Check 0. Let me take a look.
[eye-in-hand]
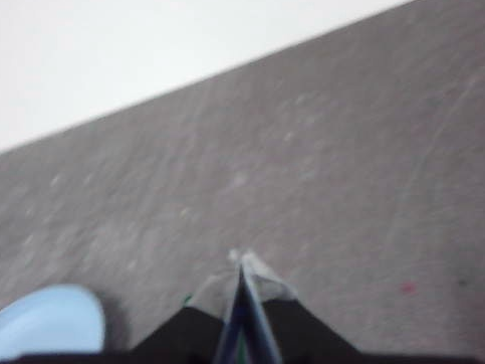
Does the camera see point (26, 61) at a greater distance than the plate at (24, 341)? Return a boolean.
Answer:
true
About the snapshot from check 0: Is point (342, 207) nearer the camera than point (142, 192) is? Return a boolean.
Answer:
true
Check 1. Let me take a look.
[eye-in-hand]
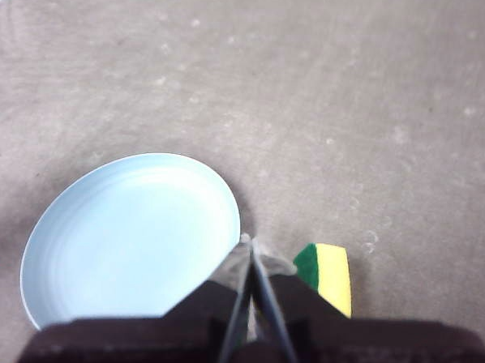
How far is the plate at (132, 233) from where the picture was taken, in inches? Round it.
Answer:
approximately 14 in
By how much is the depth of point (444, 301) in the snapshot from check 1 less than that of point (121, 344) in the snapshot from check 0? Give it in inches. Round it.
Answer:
5 in
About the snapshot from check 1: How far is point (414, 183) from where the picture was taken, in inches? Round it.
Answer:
approximately 14 in
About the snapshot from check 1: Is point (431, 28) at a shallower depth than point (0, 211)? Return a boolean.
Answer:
false
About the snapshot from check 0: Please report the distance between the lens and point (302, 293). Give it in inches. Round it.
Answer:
approximately 15 in
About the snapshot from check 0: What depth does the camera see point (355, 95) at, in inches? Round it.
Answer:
approximately 22 in
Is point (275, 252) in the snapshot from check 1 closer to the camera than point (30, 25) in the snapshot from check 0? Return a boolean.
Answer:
true
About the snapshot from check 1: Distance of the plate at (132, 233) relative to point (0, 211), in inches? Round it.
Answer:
approximately 6 in
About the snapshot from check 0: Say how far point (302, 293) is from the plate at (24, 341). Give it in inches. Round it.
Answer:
approximately 11 in
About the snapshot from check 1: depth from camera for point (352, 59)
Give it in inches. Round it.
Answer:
approximately 19 in
